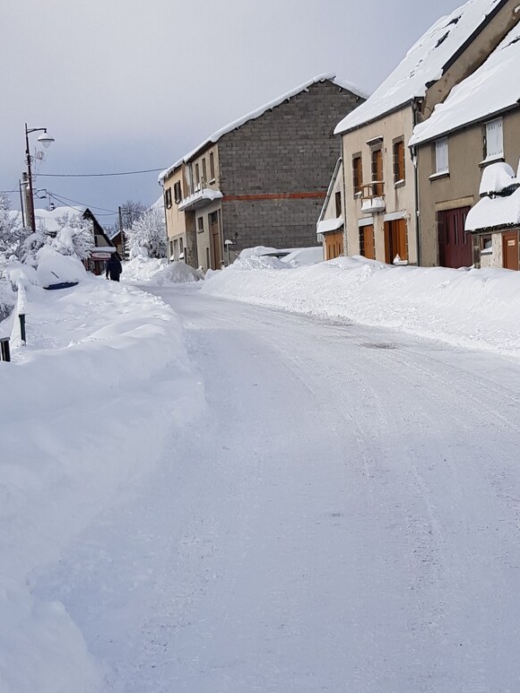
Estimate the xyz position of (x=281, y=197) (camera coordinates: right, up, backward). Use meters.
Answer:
(1.19, 7.94, -48.63)

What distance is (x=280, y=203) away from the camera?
48.7 metres

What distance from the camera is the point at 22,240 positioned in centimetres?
3626

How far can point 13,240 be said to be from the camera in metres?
35.8

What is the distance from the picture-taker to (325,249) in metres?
40.7

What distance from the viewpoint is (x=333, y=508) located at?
581cm

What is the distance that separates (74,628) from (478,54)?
2910cm

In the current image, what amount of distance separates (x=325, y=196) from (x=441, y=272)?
27.8 meters

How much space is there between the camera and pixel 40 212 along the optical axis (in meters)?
56.2

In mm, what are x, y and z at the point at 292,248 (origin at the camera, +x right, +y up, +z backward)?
(1798, 5165, -48061)

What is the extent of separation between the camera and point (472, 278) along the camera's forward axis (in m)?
17.5

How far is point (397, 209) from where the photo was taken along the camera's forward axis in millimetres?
31074

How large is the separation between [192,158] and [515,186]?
38.1 meters

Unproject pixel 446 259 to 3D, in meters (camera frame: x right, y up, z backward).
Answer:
(5.89, 2.73, -28.10)

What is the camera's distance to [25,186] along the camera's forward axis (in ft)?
127

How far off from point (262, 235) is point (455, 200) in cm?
2226
